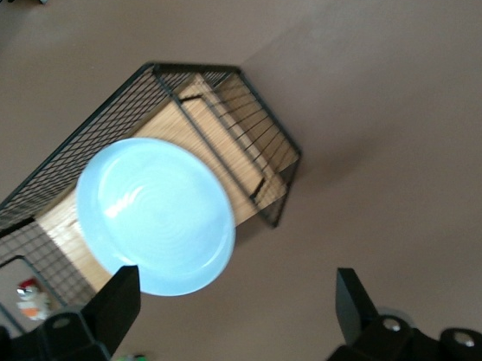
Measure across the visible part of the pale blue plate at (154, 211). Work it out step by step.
True size ≈ 16.0 cm
Edge pixels: (81, 175), (229, 256)
Apparent size = √((229 − 81)² + (256 − 175)²) = 169 px
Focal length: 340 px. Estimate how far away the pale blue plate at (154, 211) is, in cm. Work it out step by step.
Distance from the camera = focal length × true size / apparent size = 340 × 16.0 / 169 = 32.2 cm
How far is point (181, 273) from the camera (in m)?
0.336
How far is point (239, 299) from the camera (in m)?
0.575
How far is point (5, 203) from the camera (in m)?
0.325
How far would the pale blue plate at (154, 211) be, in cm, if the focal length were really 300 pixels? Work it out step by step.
Distance from the camera = focal length × true size / apparent size = 300 × 16.0 / 169 = 28.4 cm
